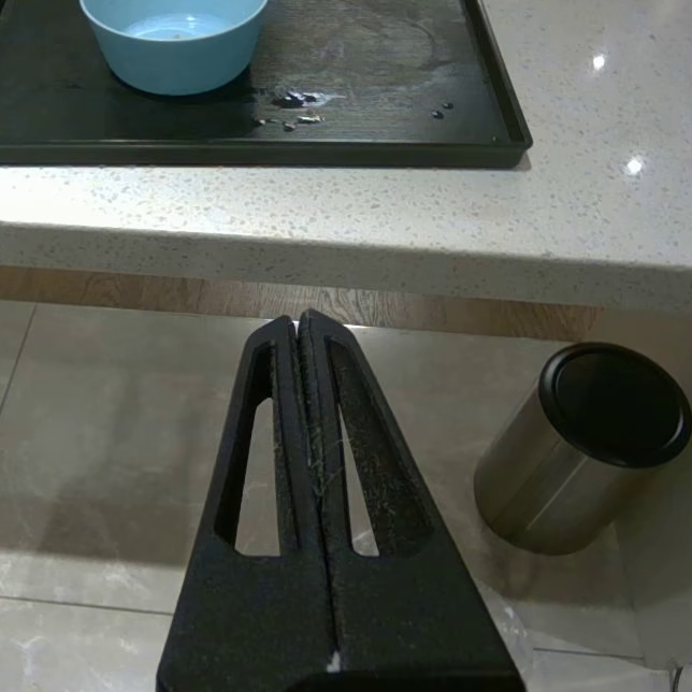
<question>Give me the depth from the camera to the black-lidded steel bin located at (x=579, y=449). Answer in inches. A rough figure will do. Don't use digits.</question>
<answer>Thirty-six inches.</answer>
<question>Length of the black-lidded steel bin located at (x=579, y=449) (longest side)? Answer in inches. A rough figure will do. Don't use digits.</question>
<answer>Fifteen inches.</answer>
